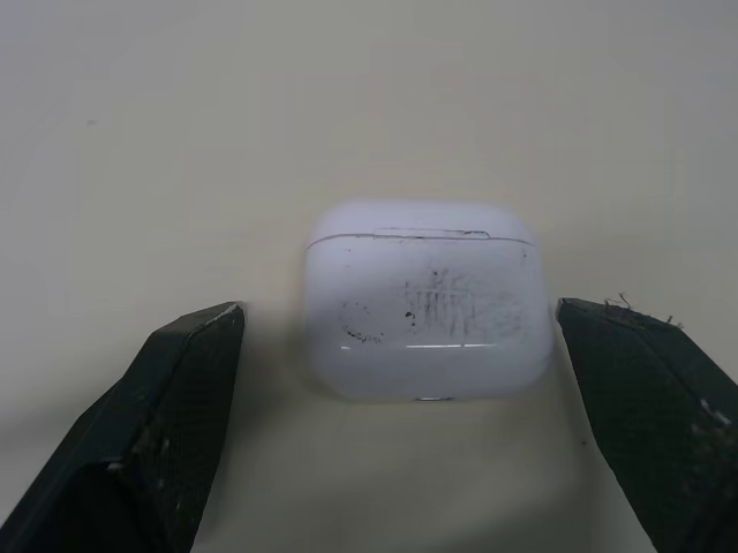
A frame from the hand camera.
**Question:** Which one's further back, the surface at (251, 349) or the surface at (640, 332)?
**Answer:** surface at (251, 349)

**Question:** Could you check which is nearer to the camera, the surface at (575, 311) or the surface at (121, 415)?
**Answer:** surface at (121, 415)

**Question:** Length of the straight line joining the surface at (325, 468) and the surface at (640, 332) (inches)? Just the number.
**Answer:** 2.5

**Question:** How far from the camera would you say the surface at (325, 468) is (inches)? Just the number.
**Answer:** 3.6

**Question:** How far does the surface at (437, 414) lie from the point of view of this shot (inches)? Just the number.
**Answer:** 3.8

